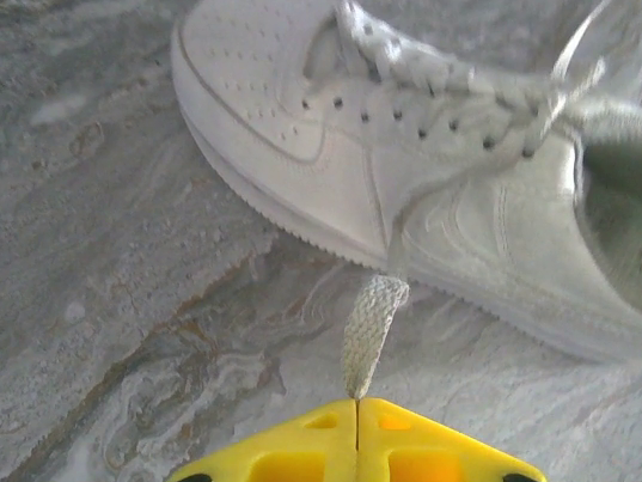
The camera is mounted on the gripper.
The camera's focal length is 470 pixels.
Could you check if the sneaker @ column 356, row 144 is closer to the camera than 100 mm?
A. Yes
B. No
B. No
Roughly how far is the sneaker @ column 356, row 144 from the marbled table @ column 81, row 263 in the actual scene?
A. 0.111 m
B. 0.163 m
B. 0.163 m
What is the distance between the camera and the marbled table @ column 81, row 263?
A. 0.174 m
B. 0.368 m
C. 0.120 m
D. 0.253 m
D. 0.253 m
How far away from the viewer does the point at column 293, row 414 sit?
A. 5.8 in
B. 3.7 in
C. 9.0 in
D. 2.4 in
C. 9.0 in
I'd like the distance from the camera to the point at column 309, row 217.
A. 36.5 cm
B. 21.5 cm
B. 21.5 cm
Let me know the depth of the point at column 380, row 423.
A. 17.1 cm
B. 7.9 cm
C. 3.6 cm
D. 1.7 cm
B. 7.9 cm
